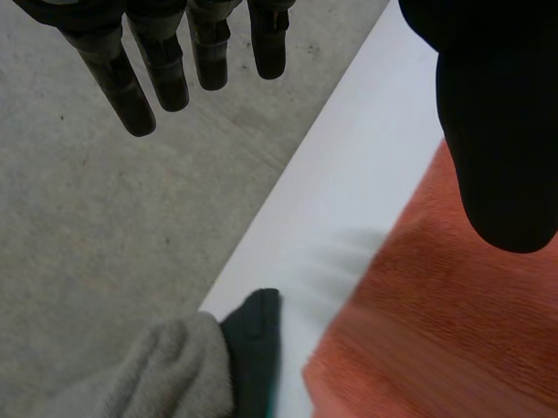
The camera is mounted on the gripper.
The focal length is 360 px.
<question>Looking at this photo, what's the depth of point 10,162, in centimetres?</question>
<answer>It's 48.4 centimetres away.</answer>
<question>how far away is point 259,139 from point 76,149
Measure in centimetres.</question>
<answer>Roughly 27.9 centimetres in a straight line.</answer>
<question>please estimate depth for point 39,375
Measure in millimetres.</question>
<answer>503 millimetres.</answer>
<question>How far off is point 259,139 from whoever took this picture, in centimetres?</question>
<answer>I'd estimate 61.5 centimetres.</answer>
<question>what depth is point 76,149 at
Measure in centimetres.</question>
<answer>Its depth is about 51.3 centimetres.</answer>
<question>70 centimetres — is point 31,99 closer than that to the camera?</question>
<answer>yes</answer>
